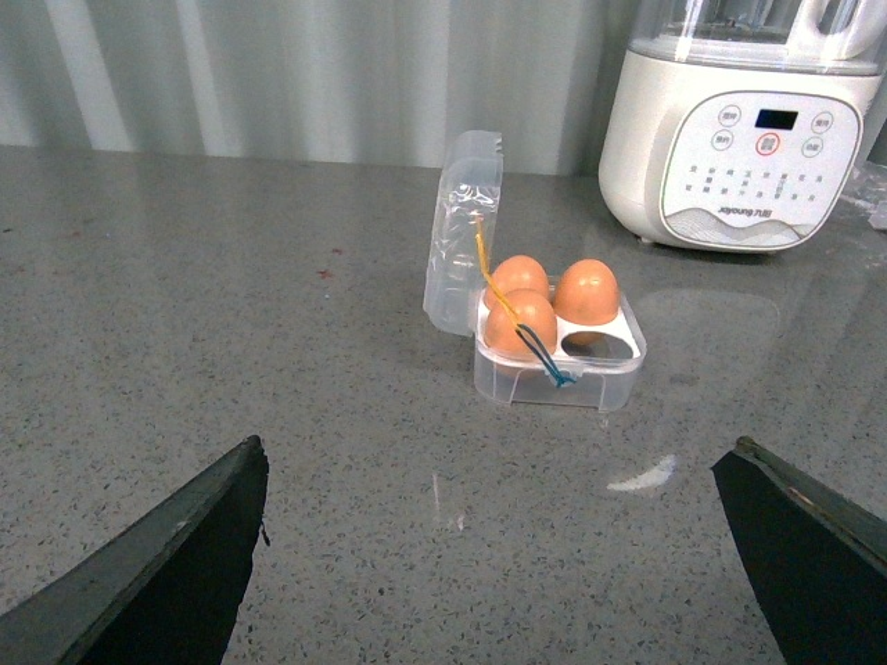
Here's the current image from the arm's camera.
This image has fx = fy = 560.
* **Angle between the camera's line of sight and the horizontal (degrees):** 32°
